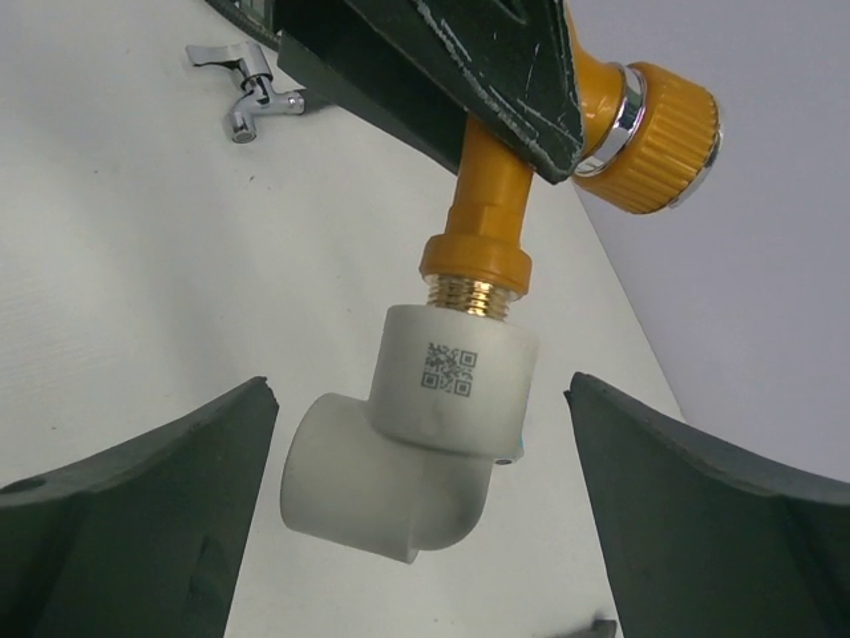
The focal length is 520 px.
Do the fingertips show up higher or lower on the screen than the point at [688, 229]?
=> Lower
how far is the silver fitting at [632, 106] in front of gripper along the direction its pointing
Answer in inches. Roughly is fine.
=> Roughly 2 inches
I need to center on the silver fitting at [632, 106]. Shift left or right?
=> Right
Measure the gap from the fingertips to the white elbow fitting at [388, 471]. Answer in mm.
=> Roughly 35 millimetres
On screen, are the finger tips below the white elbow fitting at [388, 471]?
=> No
